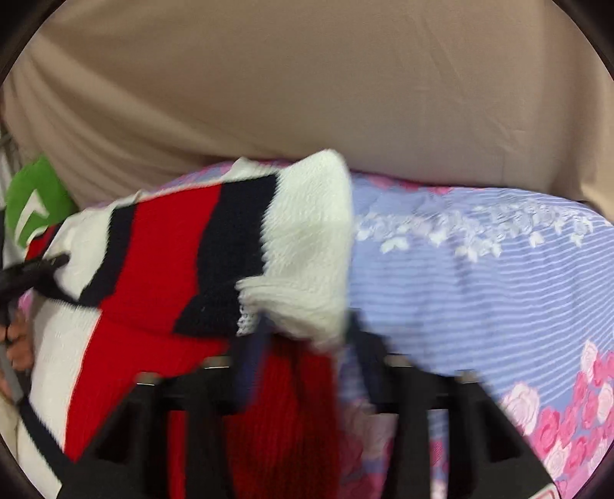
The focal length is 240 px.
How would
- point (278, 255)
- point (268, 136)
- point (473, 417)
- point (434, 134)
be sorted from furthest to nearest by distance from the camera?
point (268, 136), point (434, 134), point (278, 255), point (473, 417)

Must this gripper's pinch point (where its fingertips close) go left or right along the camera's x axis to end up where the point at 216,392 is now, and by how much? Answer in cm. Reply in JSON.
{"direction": "left", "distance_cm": 2.9}

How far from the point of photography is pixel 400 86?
0.473 ft

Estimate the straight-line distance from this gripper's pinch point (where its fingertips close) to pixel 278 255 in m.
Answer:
0.042

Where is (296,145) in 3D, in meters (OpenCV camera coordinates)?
(-0.011, -0.112, 0.221)

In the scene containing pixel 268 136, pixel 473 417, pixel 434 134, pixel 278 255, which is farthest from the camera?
pixel 268 136

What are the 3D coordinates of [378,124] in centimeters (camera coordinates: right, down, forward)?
(6.2, -11.6, 18.0)

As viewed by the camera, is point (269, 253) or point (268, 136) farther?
point (268, 136)

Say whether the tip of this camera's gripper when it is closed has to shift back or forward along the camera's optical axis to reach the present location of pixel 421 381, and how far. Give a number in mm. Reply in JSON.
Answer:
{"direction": "back", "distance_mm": 68}

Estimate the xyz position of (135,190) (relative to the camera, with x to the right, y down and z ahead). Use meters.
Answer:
(-0.310, -0.119, 0.335)

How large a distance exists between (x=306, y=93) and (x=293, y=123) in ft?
0.118

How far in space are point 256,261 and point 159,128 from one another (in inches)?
9.92

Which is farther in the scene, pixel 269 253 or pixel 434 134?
pixel 434 134

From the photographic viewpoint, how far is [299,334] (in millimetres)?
110

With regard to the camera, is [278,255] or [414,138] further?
[414,138]

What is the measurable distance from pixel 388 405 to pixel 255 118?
9.43 inches

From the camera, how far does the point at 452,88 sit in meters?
0.130

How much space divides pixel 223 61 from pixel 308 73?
0.076 meters

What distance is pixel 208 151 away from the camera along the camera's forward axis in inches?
10.23

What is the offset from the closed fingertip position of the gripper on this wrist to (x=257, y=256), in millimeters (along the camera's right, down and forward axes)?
(-30, -37, 8)

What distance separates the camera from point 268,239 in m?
0.143

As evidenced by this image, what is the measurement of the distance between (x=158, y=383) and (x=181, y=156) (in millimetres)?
318

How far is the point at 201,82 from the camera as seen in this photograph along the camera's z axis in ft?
0.534

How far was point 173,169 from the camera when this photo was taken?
0.301 m

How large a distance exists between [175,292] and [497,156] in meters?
0.296

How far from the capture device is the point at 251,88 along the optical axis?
16.8 centimetres

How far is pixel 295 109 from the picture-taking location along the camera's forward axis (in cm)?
18.3
